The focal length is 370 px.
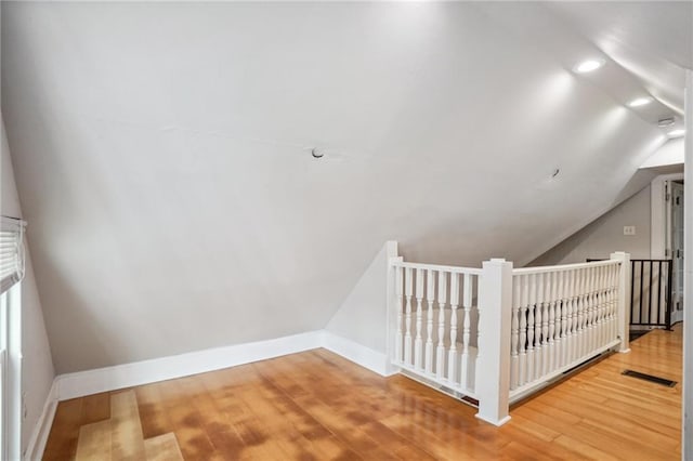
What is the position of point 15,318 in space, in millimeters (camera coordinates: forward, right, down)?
(1635, -1472, 393)

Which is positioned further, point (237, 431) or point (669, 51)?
point (237, 431)

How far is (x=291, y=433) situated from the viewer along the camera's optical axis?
2195 millimetres

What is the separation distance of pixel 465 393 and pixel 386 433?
0.66m

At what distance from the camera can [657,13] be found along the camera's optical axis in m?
1.28

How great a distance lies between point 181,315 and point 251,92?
186cm

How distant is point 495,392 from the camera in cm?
228

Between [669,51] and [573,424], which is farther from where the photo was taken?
[573,424]

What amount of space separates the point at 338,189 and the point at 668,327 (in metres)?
4.77

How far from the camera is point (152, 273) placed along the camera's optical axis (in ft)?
7.86

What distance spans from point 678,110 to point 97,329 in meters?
4.99

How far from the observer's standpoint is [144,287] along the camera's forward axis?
8.04 feet

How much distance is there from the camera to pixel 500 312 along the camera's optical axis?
90.1 inches

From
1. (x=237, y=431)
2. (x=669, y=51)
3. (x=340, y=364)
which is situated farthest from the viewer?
(x=340, y=364)

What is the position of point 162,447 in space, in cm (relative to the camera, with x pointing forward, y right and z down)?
(207, -103, 122)

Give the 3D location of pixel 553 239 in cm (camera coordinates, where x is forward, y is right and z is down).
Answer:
(505, 285, 13)

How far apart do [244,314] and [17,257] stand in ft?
5.47

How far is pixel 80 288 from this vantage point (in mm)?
2256

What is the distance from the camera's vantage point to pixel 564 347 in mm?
2945

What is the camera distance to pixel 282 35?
1.60m

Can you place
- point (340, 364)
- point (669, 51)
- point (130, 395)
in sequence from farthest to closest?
point (340, 364)
point (130, 395)
point (669, 51)

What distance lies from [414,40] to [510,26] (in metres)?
0.59

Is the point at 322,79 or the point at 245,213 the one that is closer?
the point at 322,79
